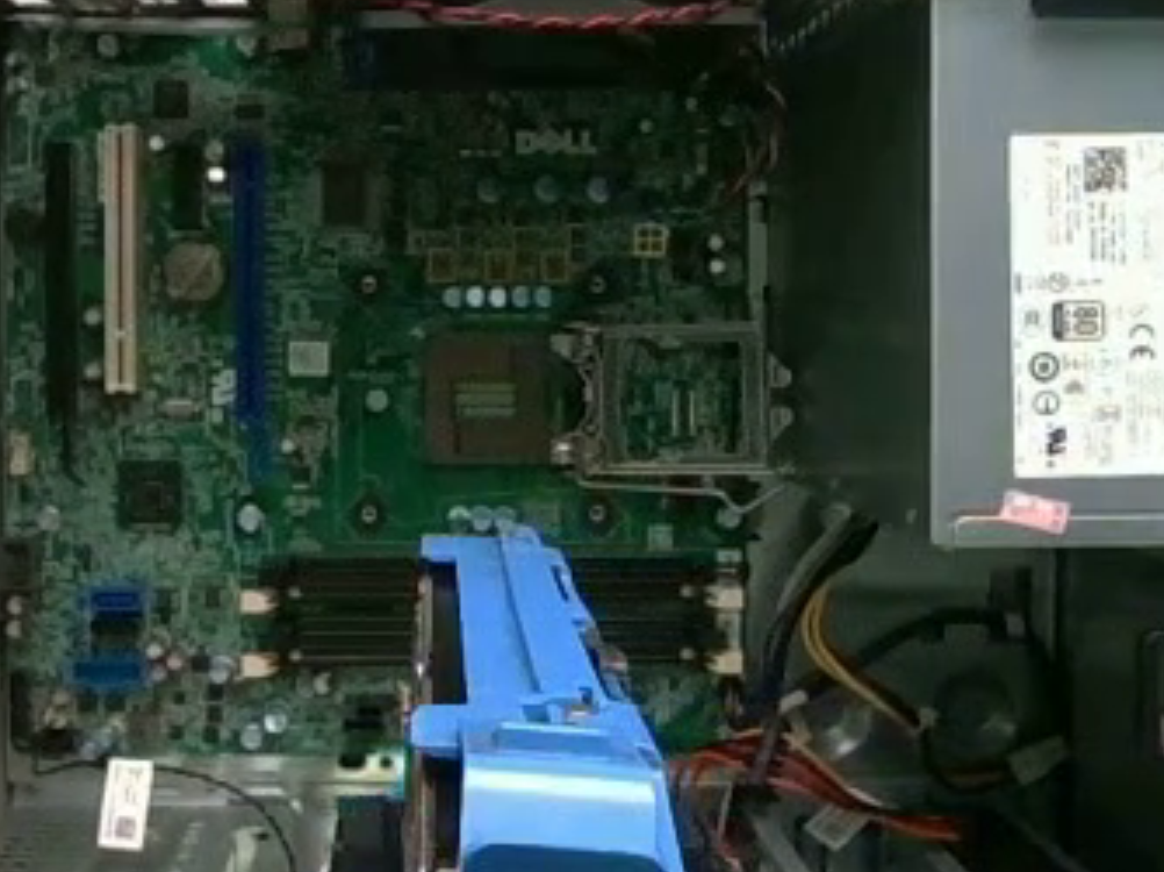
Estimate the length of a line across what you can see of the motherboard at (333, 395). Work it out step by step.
Actual span ≈ 24.7 cm
Edge pixels: (9, 392), (772, 400)
Span in the image = √((772 − 9)² + (400 − 392)²) = 763 px
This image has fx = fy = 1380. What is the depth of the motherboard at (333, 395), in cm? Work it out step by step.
Depth = focal length × actual span / span in the image = 1380 × 24.7 / 763 = 44.7 cm
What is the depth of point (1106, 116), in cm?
31.1
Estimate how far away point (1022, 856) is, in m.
0.41
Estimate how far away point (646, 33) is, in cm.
36.4
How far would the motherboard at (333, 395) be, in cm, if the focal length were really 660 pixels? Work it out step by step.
Depth = focal length × actual span / span in the image = 660 × 24.7 / 763 = 21.4 cm
